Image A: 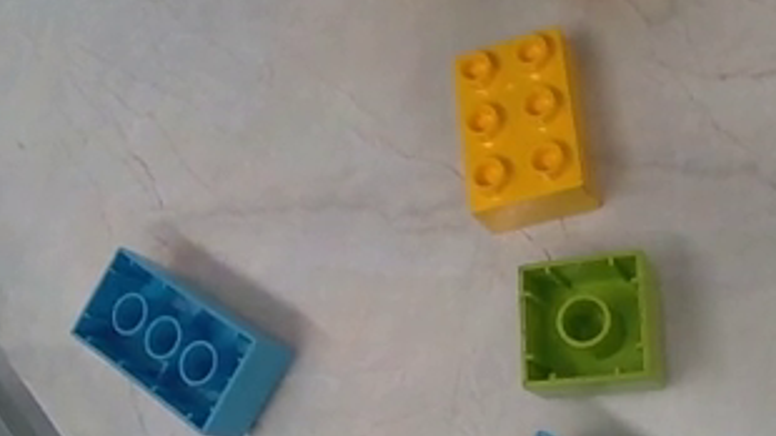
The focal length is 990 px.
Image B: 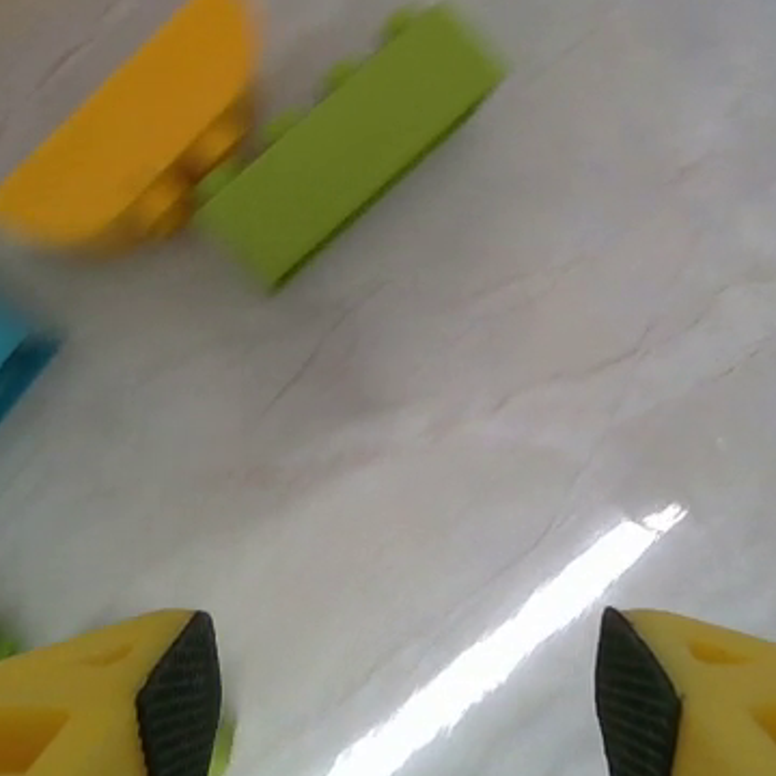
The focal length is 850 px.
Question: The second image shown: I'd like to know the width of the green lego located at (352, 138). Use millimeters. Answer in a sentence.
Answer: From the image, the width of the green lego located at (352, 138) is estimated at 21 mm.

